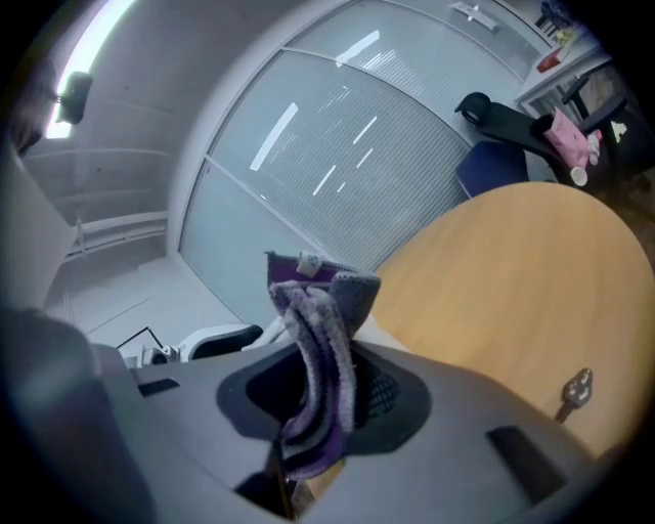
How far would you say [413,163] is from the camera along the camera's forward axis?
71.1 cm

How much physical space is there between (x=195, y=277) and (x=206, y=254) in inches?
14.76

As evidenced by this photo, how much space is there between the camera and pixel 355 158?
30.60 inches

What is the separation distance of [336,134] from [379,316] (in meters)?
0.979

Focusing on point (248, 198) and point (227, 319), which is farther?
point (227, 319)

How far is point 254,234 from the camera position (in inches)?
41.20

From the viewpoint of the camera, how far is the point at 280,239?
1008 mm

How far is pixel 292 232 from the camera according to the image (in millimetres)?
977

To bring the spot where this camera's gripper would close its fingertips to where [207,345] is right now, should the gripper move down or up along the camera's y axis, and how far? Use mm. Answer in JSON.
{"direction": "down", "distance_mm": 46}

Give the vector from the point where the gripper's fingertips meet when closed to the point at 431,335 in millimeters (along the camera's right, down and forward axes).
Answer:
(224, 103, 166)

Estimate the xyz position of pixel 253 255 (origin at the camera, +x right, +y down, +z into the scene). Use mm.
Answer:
(-564, -43, 1094)

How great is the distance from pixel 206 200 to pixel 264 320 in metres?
1.175

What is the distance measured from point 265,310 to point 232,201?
0.914 m

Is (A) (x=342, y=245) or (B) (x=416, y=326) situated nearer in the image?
(B) (x=416, y=326)

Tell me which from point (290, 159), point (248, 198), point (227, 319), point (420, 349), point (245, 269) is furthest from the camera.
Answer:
point (227, 319)

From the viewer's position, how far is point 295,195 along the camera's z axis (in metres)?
0.916

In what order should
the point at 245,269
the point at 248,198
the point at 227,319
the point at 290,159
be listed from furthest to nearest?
the point at 227,319 > the point at 245,269 > the point at 248,198 > the point at 290,159

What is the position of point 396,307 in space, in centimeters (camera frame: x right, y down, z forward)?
(22.2, 15.2, 46.9)

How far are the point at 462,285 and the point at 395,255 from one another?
0.571m

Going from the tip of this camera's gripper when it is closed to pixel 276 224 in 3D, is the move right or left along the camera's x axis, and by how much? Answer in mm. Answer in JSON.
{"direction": "left", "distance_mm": 336}

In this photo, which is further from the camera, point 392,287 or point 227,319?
point 227,319

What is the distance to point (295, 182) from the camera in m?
0.892

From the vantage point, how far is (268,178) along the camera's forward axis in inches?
36.10

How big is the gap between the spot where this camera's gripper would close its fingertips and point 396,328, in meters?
0.372

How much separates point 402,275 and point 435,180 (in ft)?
1.978

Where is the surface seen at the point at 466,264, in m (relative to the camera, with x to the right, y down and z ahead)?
(0.349, 0.009, 0.315)

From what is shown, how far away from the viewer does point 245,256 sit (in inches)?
43.94
